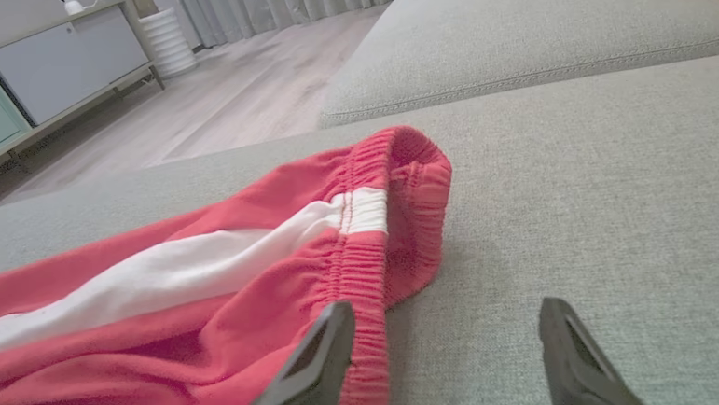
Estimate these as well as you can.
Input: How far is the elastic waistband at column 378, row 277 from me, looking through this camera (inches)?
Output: Measured from the camera, the elastic waistband at column 378, row 277 is 5.7 in away.
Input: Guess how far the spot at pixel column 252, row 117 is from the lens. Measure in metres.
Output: The camera is separated from the spot at pixel column 252, row 117 by 1.992 m.
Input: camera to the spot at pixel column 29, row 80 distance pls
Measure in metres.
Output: The spot at pixel column 29, row 80 lies at roughly 2.297 m from the camera.
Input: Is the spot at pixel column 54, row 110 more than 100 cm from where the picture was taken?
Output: yes
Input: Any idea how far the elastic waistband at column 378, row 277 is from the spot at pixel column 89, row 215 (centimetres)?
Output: Between the elastic waistband at column 378, row 277 and the spot at pixel column 89, row 215, the distance is 32.6 cm.
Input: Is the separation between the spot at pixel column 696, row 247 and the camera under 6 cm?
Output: no
